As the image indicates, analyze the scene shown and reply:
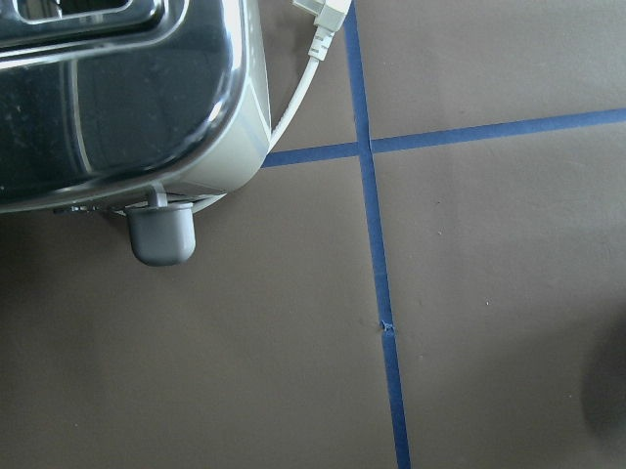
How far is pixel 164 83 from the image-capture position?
0.479ft

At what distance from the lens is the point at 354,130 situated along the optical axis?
13.01 inches

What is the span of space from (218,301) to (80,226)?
11.2 centimetres

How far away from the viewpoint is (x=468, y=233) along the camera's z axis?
1.110ft

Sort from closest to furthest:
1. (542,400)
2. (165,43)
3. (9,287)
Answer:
(165,43) < (9,287) < (542,400)

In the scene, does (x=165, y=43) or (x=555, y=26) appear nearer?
(x=165, y=43)

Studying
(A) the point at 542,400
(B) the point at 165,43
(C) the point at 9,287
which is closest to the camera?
(B) the point at 165,43

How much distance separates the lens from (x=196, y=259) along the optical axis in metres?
0.33

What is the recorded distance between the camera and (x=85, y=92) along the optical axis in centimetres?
14.3

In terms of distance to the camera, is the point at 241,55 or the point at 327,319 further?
the point at 327,319

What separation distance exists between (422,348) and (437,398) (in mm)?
41

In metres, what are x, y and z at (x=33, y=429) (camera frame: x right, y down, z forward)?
(-0.207, 0.142, 0.335)

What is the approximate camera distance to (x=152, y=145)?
0.487ft

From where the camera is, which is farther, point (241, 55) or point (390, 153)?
point (390, 153)

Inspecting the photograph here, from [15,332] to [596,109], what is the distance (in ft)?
1.50

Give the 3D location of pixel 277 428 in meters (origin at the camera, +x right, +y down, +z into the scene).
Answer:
(-0.027, 0.144, 0.342)

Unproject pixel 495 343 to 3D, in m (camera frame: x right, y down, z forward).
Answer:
(0.138, 0.081, 0.344)

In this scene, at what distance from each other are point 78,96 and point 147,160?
28 mm

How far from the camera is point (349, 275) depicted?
13.26 inches

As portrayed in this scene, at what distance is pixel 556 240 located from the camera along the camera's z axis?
1.119 ft

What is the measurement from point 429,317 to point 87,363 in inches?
10.05

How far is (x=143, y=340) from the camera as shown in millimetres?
334

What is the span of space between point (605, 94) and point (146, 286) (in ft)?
1.21
